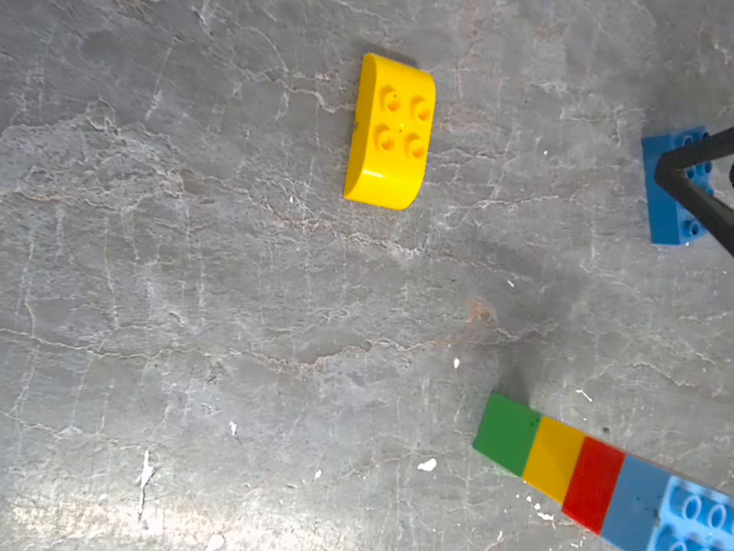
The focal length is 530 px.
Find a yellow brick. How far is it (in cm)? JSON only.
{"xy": [557, 443], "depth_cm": 24.9}
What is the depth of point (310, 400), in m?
0.254
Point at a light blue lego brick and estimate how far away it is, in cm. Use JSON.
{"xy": [694, 532], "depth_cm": 19.5}
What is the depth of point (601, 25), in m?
0.304
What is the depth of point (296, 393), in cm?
25.0
